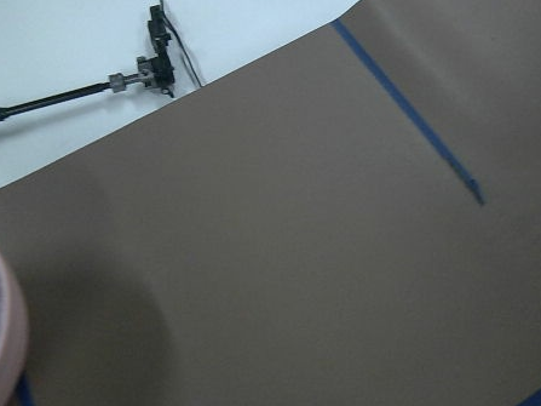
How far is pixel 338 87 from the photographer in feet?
1.791

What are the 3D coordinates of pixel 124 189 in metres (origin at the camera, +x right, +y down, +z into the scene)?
(-0.136, -0.013, 0.532)

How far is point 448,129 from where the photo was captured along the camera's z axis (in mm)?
511

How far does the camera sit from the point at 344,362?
44.5 cm

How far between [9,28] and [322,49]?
0.370 m

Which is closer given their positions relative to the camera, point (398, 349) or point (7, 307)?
point (7, 307)

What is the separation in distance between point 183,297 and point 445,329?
0.712 ft

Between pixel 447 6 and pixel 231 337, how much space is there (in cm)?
39.3

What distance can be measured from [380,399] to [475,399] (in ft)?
0.228

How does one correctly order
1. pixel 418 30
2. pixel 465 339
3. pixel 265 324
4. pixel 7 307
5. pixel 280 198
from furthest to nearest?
pixel 418 30 > pixel 280 198 > pixel 265 324 > pixel 465 339 > pixel 7 307

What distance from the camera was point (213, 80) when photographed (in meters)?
0.562

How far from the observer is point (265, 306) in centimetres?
47.2

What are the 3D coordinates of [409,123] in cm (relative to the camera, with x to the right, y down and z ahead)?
(13.0, -7.5, 51.8)

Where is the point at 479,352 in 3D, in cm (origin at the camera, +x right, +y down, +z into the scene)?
(16.2, 11.5, 43.3)

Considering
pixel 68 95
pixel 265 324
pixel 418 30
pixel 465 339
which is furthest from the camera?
pixel 68 95

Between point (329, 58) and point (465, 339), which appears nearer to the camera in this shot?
point (465, 339)

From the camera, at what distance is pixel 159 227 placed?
51.6 centimetres

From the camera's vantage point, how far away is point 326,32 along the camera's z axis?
57.6cm

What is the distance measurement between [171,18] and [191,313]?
13.25 inches

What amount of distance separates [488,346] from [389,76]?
10.21 inches

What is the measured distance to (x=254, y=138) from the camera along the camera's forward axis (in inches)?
21.02

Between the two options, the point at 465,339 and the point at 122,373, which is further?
the point at 122,373

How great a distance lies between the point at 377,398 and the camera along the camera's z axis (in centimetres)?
43.2
